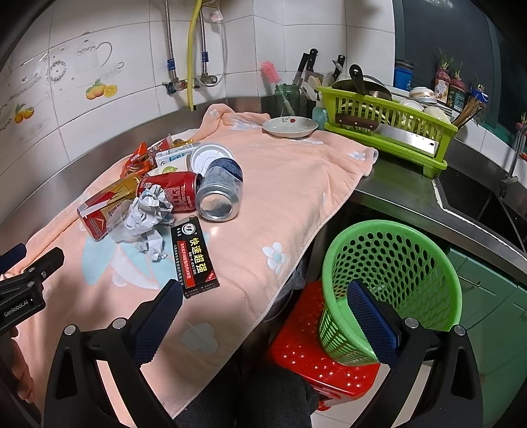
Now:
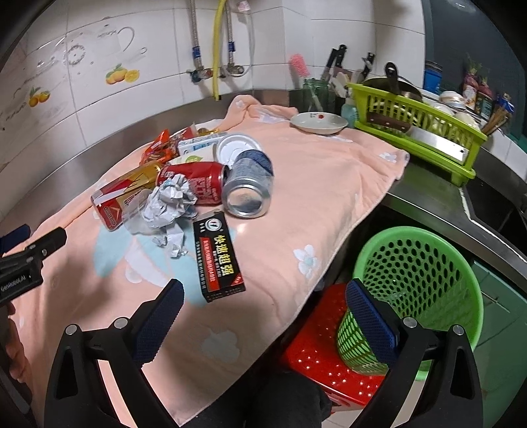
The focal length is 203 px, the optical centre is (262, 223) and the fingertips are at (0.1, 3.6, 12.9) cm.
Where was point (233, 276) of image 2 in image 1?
[206, 273]
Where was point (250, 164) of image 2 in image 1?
[220, 171]
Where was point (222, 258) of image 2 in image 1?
[197, 258]
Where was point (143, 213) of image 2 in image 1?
[126, 222]
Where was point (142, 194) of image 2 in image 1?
[124, 205]
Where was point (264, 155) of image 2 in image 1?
[233, 162]
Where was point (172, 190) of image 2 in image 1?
[149, 199]
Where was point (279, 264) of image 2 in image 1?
[248, 261]
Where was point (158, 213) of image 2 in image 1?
[138, 221]
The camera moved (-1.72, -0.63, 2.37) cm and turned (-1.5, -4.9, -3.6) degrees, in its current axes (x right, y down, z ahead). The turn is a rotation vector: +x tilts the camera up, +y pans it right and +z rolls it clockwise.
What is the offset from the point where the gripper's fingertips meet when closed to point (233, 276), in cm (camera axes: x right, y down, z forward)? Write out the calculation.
Same point in image 1: (206, 273)
Lens distortion: too large to triangulate
Depth by eye ~ 19.6 cm
Right of the camera = (x - centre x) * depth / focal length = (233 - 262) * 19.6 / 203 = -2.8 cm
Down from the camera = (y - centre y) * depth / focal length = (276 - 223) * 19.6 / 203 = 5.1 cm
From the fingertips = (right, down, depth) - fingertips = (-2.8, 5.1, 19.6) - (0.1, 3.6, 12.9) = (-2.9, 1.5, 6.7) cm
Between the fingers? no
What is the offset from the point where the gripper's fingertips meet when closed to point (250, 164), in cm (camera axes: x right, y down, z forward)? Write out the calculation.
Same point in image 1: (220, 171)
Lens distortion: small
Corrected for the turn = (220, 171) rotated by (1.5, 4.9, 3.6) degrees = (241, 164)
Parallax in x = 241 - 250 = -9 px, too small to triangulate
Depth by eye ~ 27.4 cm
Right of the camera ~ -1.6 cm
Down from the camera ~ -8.3 cm
From the fingertips = (right, down, depth) - fingertips = (-1.6, -8.3, 27.4) - (0.1, 3.6, 12.9) = (-1.7, -11.9, 14.5) cm
Between the fingers? no
